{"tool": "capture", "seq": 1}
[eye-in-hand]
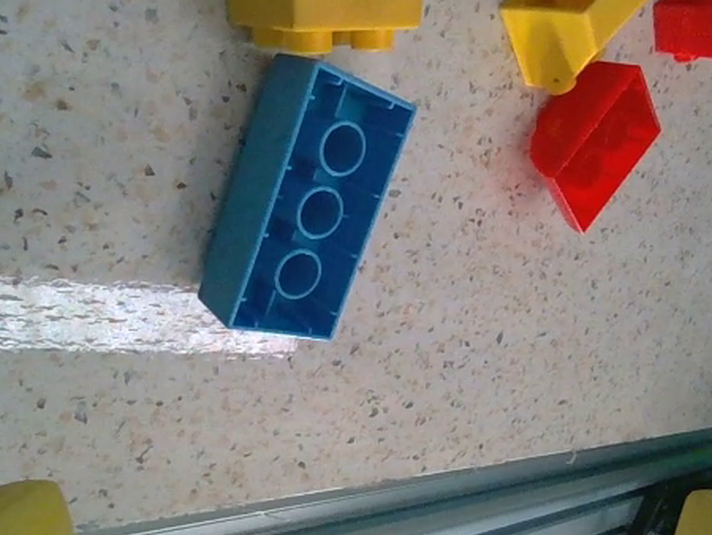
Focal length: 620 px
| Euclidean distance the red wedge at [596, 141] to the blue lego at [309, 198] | 4.2 in |
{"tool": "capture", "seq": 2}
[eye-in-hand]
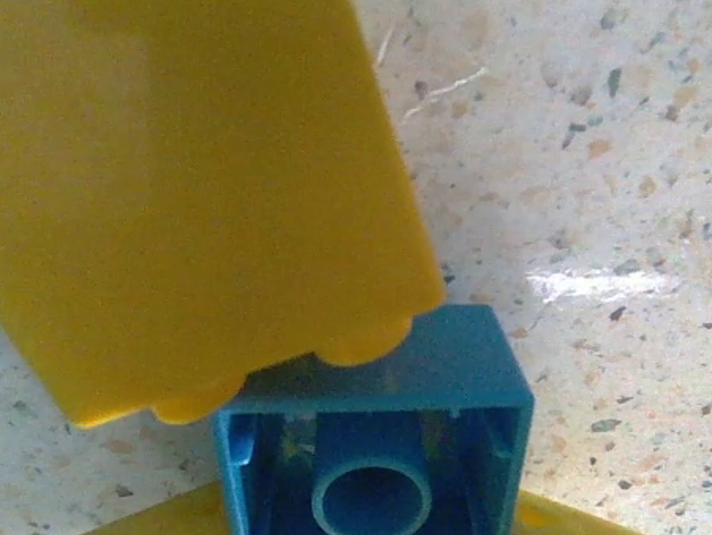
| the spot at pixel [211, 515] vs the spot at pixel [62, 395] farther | the spot at pixel [211, 515] |
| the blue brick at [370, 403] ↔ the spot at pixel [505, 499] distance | 0.8 in |
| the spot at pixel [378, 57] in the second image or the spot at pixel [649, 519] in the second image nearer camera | the spot at pixel [378, 57] in the second image |
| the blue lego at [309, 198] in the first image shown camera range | 6.0 in |
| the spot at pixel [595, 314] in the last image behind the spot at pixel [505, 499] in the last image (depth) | 0.8 in |
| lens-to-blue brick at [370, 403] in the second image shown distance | 2.3 in |
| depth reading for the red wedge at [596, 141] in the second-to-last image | 8.0 in |
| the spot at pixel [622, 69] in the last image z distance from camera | 2.8 in |
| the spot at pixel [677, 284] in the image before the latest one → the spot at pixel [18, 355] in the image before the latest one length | 12.0 in |
